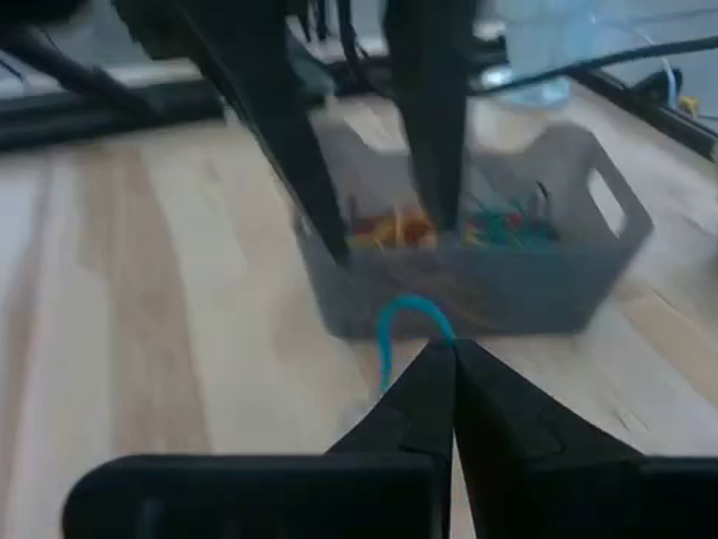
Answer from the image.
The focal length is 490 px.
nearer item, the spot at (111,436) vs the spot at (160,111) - the spot at (111,436)
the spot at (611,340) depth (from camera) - 29.5 cm
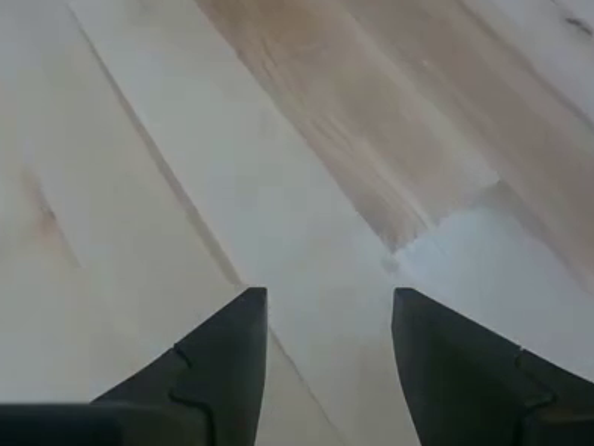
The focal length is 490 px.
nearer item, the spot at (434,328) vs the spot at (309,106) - the spot at (434,328)
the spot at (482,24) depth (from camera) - 17.8 cm
